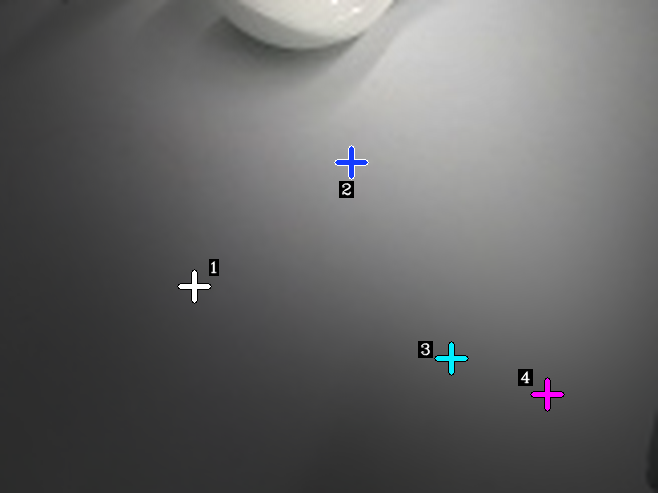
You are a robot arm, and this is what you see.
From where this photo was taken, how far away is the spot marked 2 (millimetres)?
214 millimeters.
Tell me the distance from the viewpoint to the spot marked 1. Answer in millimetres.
177 millimeters.
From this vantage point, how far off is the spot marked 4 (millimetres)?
184 millimeters.
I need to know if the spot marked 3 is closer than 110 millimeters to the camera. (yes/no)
No.
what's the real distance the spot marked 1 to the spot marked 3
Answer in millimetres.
54 millimeters.
